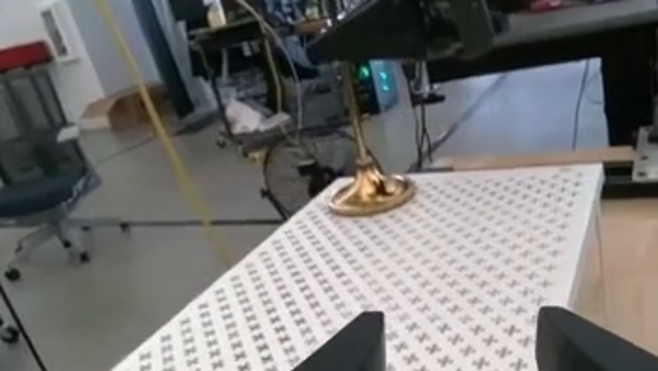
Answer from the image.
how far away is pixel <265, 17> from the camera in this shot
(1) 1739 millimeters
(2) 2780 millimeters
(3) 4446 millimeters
3
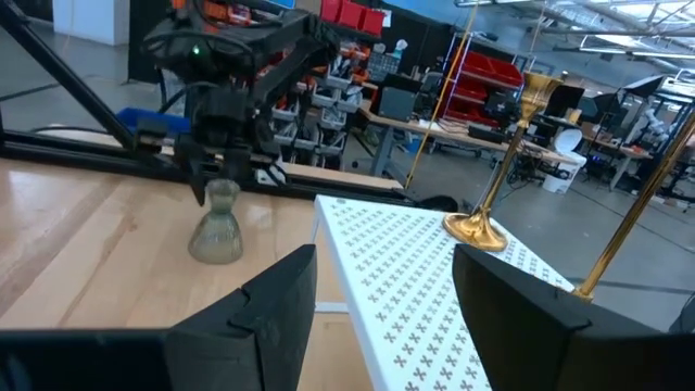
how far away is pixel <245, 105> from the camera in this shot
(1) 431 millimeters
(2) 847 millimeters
1
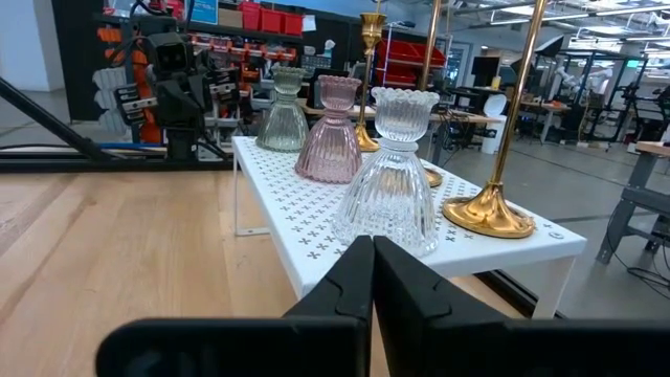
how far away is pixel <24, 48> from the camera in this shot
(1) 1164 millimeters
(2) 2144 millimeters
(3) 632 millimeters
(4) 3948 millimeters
4
